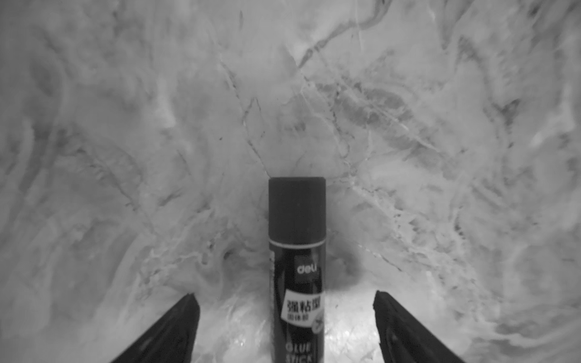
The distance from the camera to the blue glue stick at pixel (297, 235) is 3.3 inches.
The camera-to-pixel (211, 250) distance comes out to 4.1 inches.
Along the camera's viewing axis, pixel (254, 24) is 3.8 inches out.
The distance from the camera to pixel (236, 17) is 3.8 inches.
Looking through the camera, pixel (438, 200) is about 4.1 inches away.
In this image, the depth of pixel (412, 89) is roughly 4.0 inches.
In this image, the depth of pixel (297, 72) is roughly 3.9 inches.
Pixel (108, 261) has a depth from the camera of 4.1 inches.
